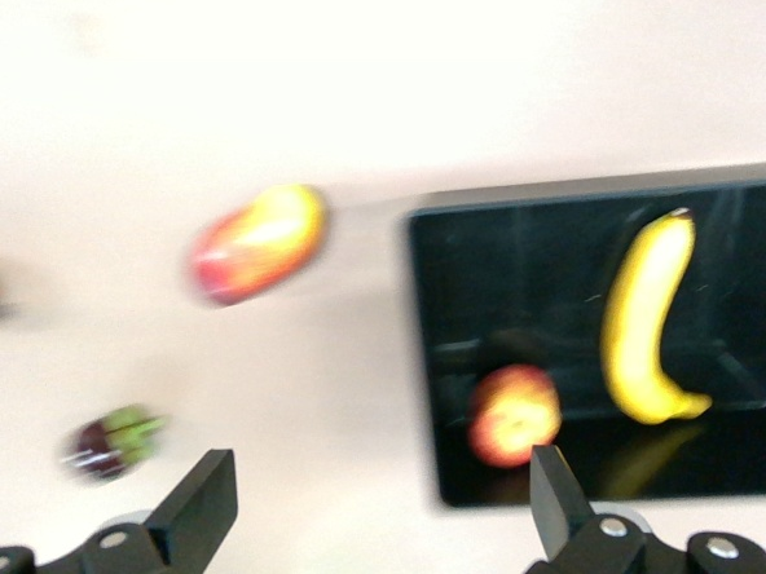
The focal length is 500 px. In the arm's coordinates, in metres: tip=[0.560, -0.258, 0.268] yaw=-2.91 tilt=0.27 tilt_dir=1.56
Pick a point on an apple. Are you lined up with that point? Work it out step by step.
Apple: pixel (516, 414)
Going straight down, the gripper lands at: (425, 235)
Offset right in the picture ≈ 0.073 m
Offset up in the picture ≈ -0.132 m
Picture right, in the arm's axes = (cos(yaw), sin(yaw)) = (cos(-2.91), sin(-2.91)) = (-0.973, -0.230)
Picture up, in the arm's axes = (-sin(yaw), cos(yaw)) = (0.230, -0.973)
Move = offset right × picture right + offset up × picture up = 0.073 × (-0.973, -0.230) + (-0.132) × (0.230, -0.973) = (-0.101, 0.112) m
New position = tip + move = (0.560, -0.258) + (-0.101, 0.112) = (0.459, -0.146) m
Distance to move = √((-0.101)² + 0.112²) = 0.151 m
Lined up (within 0.02 m)? 0.151 ≥ 0.02, so no
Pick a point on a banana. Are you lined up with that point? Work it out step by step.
Banana: pixel (654, 322)
Going straight down, the gripper lands at: (425, 235)
Offset right in the picture ≈ 0.184 m
Offset up in the picture ≈ -0.066 m
Picture right, in the arm's axes = (cos(yaw), sin(yaw)) = (cos(-2.91), sin(-2.91)) = (-0.973, -0.230)
Picture up, in the arm's axes = (-sin(yaw), cos(yaw)) = (0.230, -0.973)
Move = offset right × picture right + offset up × picture up = 0.184 × (-0.973, -0.230) + (-0.066) × (0.230, -0.973) = (-0.194, 0.022) m
New position = tip + move = (0.560, -0.258) + (-0.194, 0.022) = (0.366, -0.236) m
Distance to move = √((-0.194)² + 0.022²) = 0.195 m
Lined up (within 0.02 m)? 0.195 ≥ 0.02, so no
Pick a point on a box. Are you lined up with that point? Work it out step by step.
Box: pixel (751, 278)
Going straight down, the gripper lands at: (425, 235)
Offset right in the picture ≈ 0.267 m
Offset up in the picture ≈ -0.038 m
Picture right, in the arm's axes = (cos(yaw), sin(yaw)) = (cos(-2.91), sin(-2.91)) = (-0.973, -0.230)
Picture up, in the arm's axes = (-sin(yaw), cos(yaw)) = (0.230, -0.973)
Move = offset right × picture right + offset up × picture up = 0.267 × (-0.973, -0.230) + (-0.038) × (0.230, -0.973) = (-0.269, -0.024) m
New position = tip + move = (0.560, -0.258) + (-0.269, -0.024) = (0.291, -0.282) m
Distance to move = √((-0.269)² + (-0.024)²) = 0.270 m
Lined up (within 0.02 m)? 0.270 ≥ 0.02, so no
